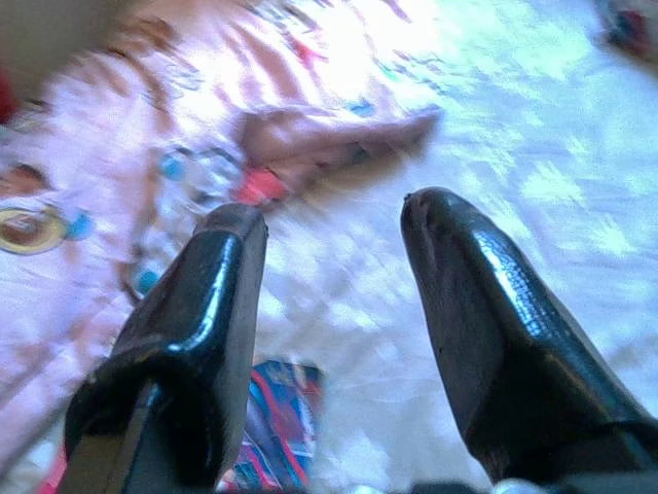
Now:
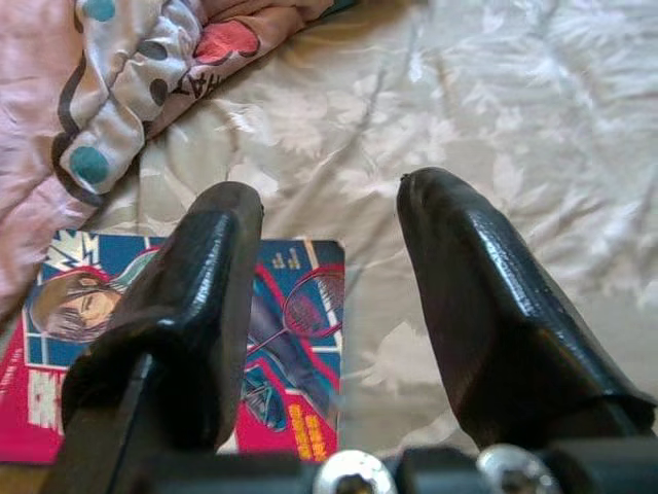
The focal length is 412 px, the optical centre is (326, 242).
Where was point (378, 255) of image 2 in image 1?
[354, 379]
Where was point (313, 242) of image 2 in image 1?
[303, 366]
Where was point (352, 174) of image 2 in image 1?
[342, 308]
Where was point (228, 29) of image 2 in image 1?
[263, 179]
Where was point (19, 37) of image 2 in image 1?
[112, 179]
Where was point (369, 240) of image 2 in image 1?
[348, 366]
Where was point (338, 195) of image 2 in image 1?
[329, 325]
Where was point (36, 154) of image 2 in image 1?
[114, 274]
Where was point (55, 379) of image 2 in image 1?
hidden
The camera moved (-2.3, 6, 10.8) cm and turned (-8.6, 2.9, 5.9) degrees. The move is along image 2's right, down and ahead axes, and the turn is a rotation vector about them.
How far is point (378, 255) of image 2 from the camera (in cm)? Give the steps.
Match in image 1: (354, 379)
Lens distortion: small
Corrected for the turn = (354, 379) rotated by (8.6, -2.9, -5.9) degrees = (343, 311)
Parallax in y = 311 - 255 = 56 px
Pixels from centre = 311 - 242 = 69 px
Depth = (focal length × move down - pixels from centre × move ahead) / parallax = (412 × 6 - 69 × 10.8) / 56 = (2472 - 745.2) / 56 = 1726.8 / 56 = 30.8 cm
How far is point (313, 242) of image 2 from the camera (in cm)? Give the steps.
Match in image 1: (303, 366)
Lens distortion: small
Corrected for the turn = (303, 366) rotated by (8.6, -2.9, -5.9) degrees = (293, 304)
Parallax in y = 304 - 242 = 62 px
Pixels from centre = 304 - 242 = 62 px
Depth = (focal length × move down - pixels from centre × move ahead) / parallax = (412 × 6 - 62 × 10.8) / 62 = (2472 - 669.6) / 62 = 1802.4 / 62 = 29.1 cm
